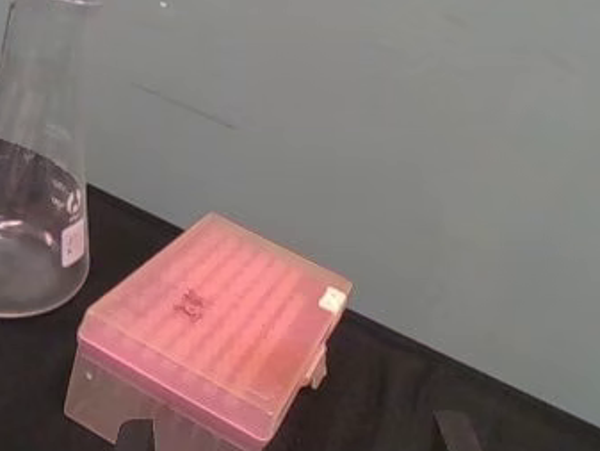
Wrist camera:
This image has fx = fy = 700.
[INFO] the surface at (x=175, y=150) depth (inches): 28.2
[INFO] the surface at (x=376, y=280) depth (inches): 27.9
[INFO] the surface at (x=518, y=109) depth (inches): 24.0
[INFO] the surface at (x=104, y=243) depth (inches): 15.7
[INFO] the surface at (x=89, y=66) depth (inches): 27.9
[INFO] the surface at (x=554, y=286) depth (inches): 26.1
